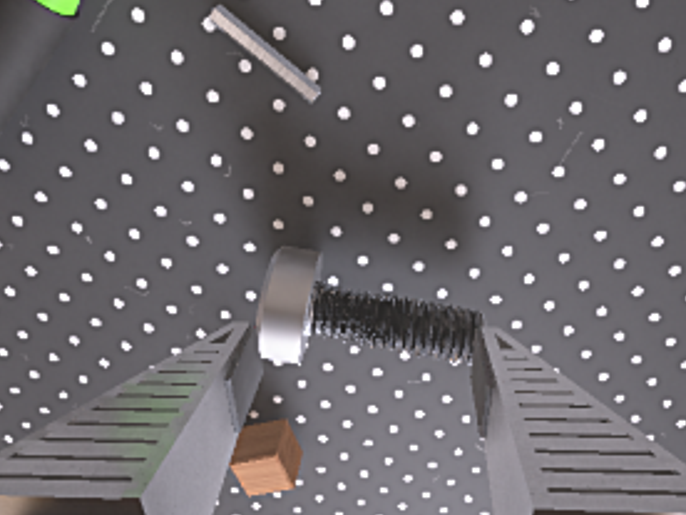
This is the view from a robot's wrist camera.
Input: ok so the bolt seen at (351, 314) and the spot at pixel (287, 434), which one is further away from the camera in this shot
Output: the spot at pixel (287, 434)
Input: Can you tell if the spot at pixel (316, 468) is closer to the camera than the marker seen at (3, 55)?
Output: no
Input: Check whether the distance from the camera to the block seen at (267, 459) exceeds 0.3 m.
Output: no
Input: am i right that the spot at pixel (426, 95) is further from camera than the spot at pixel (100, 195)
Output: no
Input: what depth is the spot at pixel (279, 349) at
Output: 0.162 m
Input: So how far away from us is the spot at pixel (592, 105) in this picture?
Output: 0.152 m
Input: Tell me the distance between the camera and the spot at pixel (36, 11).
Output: 0.146 m
